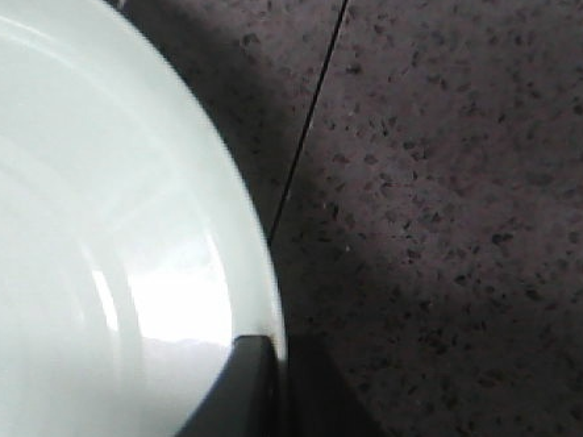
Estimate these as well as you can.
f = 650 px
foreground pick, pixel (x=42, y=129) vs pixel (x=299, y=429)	Pixel (x=299, y=429)
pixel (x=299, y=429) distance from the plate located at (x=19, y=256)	94 mm
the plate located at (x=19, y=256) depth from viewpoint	153 mm
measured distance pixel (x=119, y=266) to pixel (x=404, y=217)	67 mm
